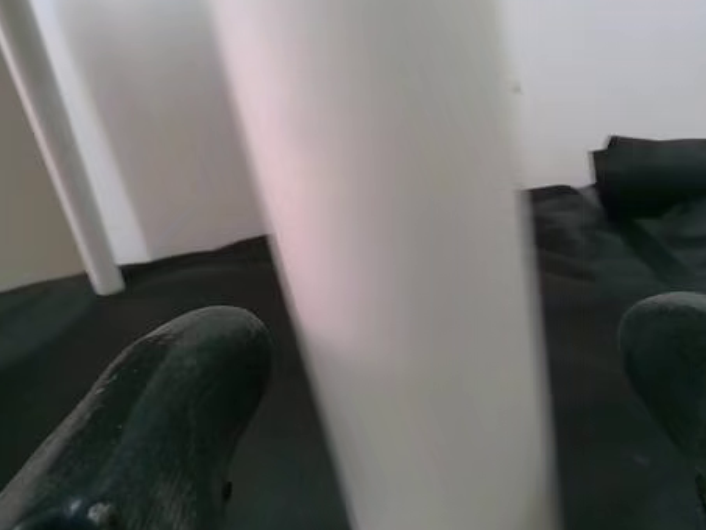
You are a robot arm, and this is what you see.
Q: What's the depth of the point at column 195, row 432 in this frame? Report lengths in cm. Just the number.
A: 7.4
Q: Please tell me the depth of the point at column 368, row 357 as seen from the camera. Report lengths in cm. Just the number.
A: 7.8
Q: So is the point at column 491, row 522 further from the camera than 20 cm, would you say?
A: No.
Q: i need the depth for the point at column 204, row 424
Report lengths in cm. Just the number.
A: 7.6
